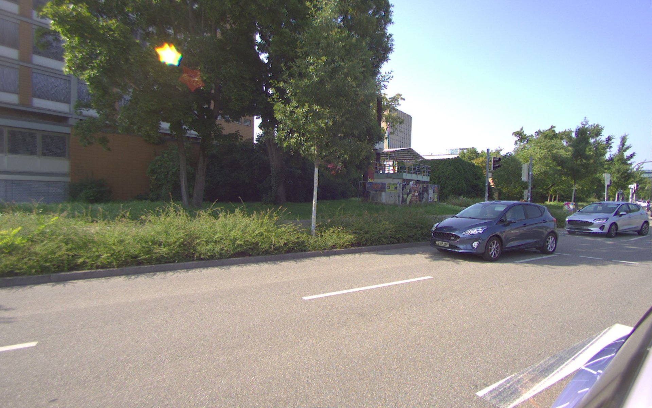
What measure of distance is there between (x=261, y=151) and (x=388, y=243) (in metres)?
19.7

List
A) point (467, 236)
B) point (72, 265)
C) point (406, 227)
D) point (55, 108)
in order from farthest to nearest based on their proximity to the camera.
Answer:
point (55, 108) → point (406, 227) → point (467, 236) → point (72, 265)

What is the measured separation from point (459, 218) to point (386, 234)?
214cm

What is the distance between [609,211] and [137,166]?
88.8 feet

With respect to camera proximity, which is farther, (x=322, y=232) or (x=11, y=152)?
(x=11, y=152)

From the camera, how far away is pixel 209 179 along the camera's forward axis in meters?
25.1

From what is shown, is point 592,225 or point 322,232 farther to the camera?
point 592,225

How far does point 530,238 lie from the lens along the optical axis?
882 centimetres

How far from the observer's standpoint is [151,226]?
757 cm

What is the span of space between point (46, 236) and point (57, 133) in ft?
59.9

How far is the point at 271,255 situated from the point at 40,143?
20.0 meters

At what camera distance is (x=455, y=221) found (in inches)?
351

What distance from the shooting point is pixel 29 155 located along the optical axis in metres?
19.6

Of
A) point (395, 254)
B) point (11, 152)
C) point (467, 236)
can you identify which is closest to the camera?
point (467, 236)

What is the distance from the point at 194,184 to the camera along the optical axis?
658 inches

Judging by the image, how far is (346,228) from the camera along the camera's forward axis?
986cm

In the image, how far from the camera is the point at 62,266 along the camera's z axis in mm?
6339

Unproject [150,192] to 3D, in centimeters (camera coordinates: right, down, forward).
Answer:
(-1215, -52, 2399)

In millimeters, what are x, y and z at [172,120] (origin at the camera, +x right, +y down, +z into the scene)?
(-6143, -3128, 13856)

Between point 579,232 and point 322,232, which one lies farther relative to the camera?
point 579,232

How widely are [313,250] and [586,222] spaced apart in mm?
12645

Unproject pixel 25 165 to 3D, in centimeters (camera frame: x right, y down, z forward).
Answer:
(-1712, -194, 1950)

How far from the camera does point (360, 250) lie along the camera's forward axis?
9.42 metres
